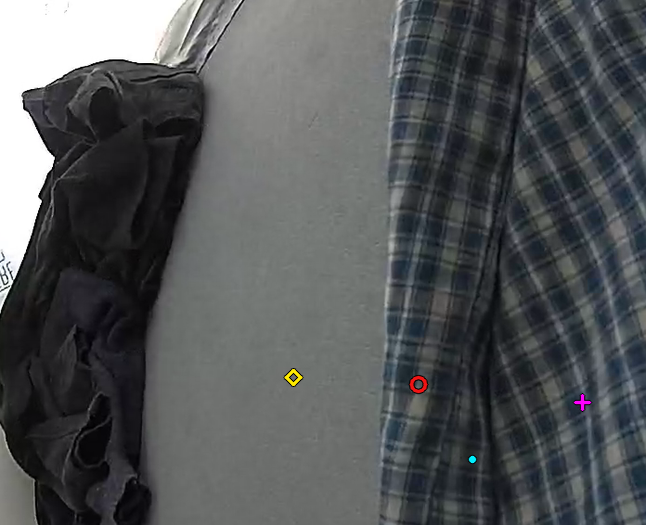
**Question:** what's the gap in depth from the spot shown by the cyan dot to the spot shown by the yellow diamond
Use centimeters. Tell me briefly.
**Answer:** 13.0cm behind.

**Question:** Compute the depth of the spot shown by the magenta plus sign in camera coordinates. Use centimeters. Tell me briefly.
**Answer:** Looks like 15.5cm.

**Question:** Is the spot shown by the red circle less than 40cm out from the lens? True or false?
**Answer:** True

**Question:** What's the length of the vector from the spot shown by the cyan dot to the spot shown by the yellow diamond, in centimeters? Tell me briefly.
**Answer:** ~13.9cm

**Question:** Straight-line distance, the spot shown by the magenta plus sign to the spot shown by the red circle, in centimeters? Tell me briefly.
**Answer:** Straight line: 4.1cm.

